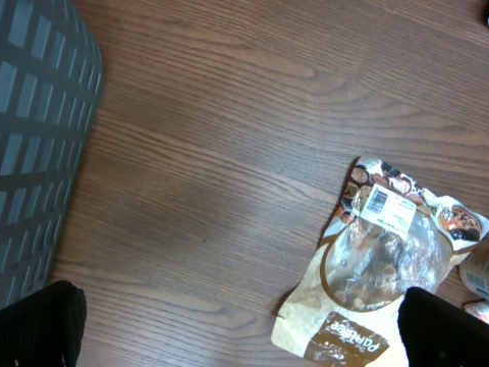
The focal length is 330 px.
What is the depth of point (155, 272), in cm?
37.0
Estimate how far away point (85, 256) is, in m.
0.366
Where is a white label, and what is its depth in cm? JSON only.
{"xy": [388, 210], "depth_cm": 34.7}
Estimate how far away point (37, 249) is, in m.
0.296
